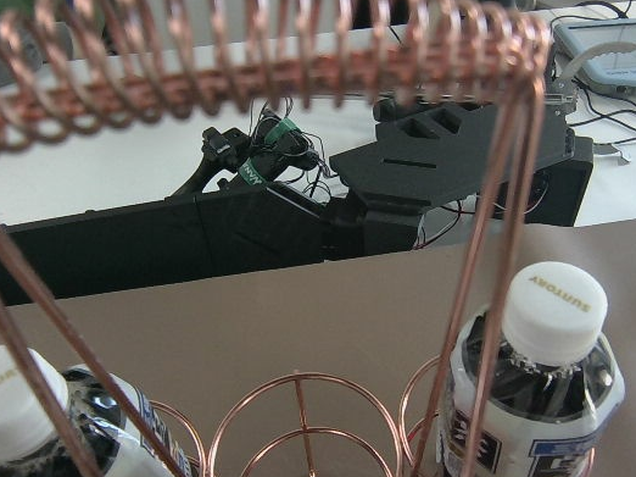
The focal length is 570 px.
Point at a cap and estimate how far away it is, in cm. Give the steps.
Pixel: (556, 303)
Opposite edges: (542, 364), (566, 263)
Size in pixels = sqrt((566 - 542)**2 + (364 - 263)**2) = 104 px
True size ~ 3.4 cm
Distance from the camera = focal length * true size / size in pixels = 570 * 3.4 / 104 = 18.6 cm
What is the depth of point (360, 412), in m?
0.389
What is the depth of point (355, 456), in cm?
36.9
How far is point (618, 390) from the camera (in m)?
0.200
